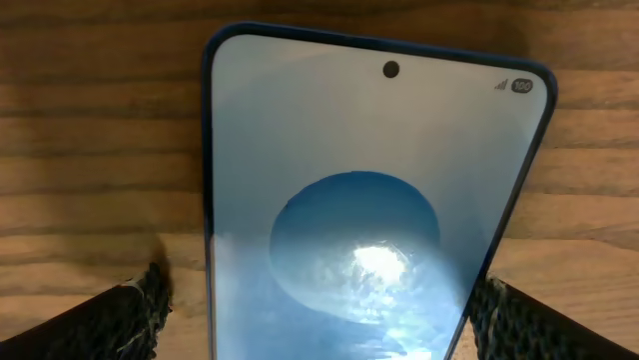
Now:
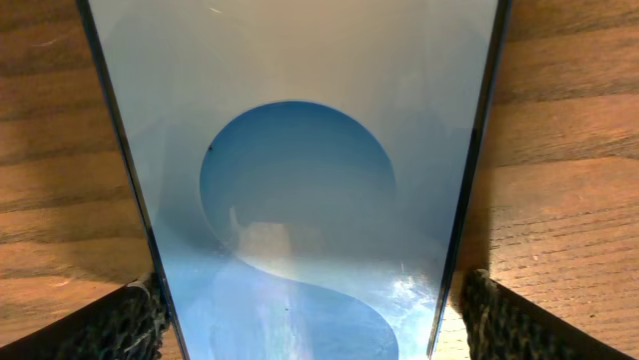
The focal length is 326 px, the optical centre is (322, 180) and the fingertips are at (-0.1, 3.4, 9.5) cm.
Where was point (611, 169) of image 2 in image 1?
[590, 249]
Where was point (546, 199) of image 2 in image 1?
[539, 267]
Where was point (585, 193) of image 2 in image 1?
[569, 265]
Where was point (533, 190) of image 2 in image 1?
[531, 259]
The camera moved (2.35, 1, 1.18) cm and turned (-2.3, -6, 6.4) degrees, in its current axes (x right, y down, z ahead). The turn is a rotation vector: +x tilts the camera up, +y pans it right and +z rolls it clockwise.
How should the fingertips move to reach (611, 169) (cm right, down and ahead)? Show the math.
In image 1: (590, 249)
Lens distortion: small
Without the rotation = (590, 249) rotated by (2.3, 6, -6.4) degrees = (657, 207)
Shift in x = 657 - 611 = 46 px
Pixels from centre = 657 - 322 = 335 px
Depth = (focal length * move right - pixels from centre * move ahead) / shift = (326 * 2.35 - 335 * 1.18) / 46 = (766.1 - 395.3) / 46 = 370.8 / 46 = 8.1 cm
Right of the camera = (x - centre x) * depth / focal length = (611 - 322) * 8.1 / 326 = 7.2 cm
Down from the camera = (y - centre y) * depth / focal length = (169 - 180) * 8.1 / 326 = -0.3 cm
Offset = (right, down, depth) - fingertips = (7.2, -0.3, 8.1) - (-0.1, 3.4, 9.5) = (7.3, -3.7, -1.4) cm
Between the fingers? no
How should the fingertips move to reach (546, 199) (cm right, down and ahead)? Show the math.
In image 1: (539, 267)
Lens distortion: small
Without the rotation = (539, 267) rotated by (2.3, 6, -6.4) degrees = (598, 231)
Shift in x = 598 - 546 = 52 px
Pixels from centre = 598 - 322 = 276 px
Depth = (focal length * move right - pixels from centre * move ahead) / shift = (326 * 2.35 - 276 * 1.18) / 52 = (766.1 - 325.68) / 52 = 440.42 / 52 = 8.5 cm
Right of the camera = (x - centre x) * depth / focal length = (546 - 322) * 8.5 / 326 = 5.8 cm
Down from the camera = (y - centre y) * depth / focal length = (199 - 180) * 8.5 / 326 = 0.5 cm
Offset = (right, down, depth) - fingertips = (5.8, 0.5, 8.5) - (-0.1, 3.4, 9.5) = (5.9, -2.9, -1.0) cm
Between the fingers? no
